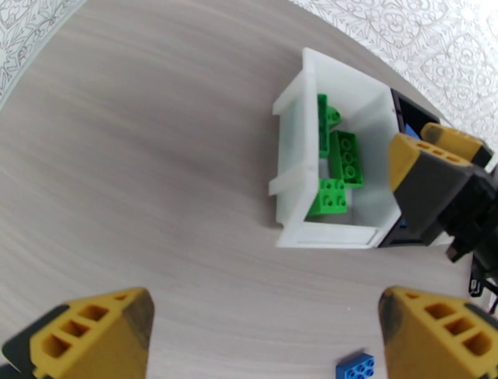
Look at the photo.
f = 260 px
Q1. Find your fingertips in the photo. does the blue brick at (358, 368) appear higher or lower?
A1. Lower.

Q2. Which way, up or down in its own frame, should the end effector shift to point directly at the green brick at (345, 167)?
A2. Down.

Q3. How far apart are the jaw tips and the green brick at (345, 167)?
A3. Around 8.6 inches.

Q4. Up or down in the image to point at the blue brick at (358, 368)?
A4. Down.

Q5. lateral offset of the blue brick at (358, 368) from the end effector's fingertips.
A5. Right: 4.5 inches.

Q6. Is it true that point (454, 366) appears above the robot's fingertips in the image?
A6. No.

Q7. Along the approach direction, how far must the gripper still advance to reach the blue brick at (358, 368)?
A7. Around 1.6 inches.

